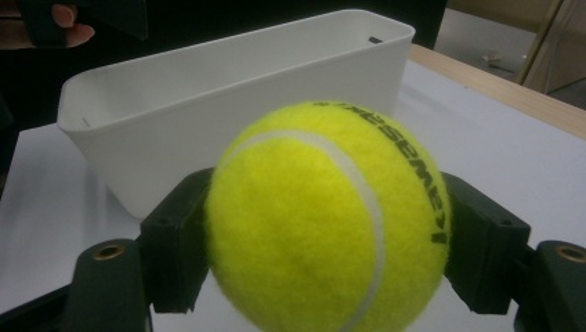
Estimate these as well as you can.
Of the two, pixel (x=542, y=104) and pixel (x=429, y=255), the farther is pixel (x=542, y=104).
The camera depth at the ball @ (x=325, y=222) is 0.060 m.
The depth of pixel (x=62, y=69) is 0.831 m.
